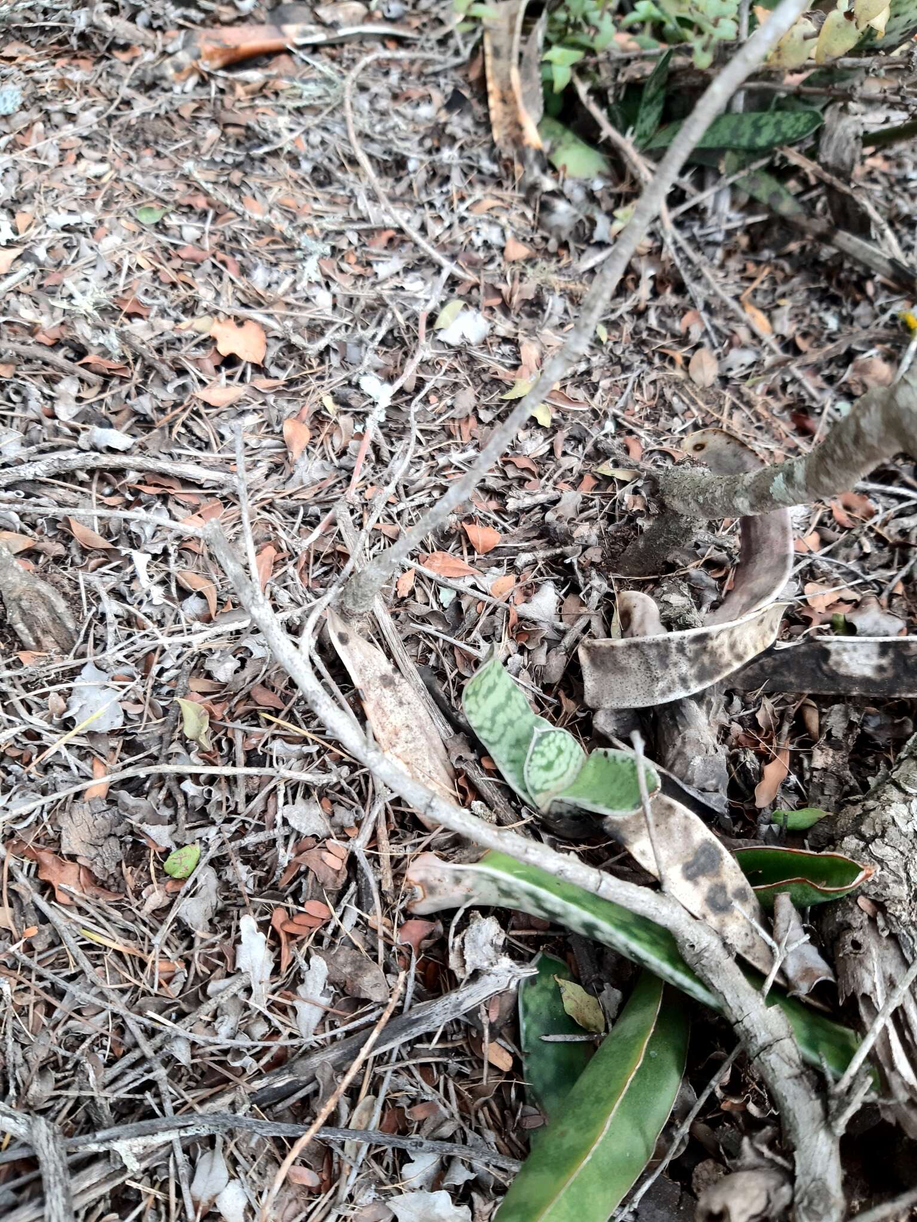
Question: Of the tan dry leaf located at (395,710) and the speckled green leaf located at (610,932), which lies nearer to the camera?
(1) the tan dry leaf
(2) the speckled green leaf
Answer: 2

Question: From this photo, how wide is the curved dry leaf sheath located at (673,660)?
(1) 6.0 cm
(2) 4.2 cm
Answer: 2

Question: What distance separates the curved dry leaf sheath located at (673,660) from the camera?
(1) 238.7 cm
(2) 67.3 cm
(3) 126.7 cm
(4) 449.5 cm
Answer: 2

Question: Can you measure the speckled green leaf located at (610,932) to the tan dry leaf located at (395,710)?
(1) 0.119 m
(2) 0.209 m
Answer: 2

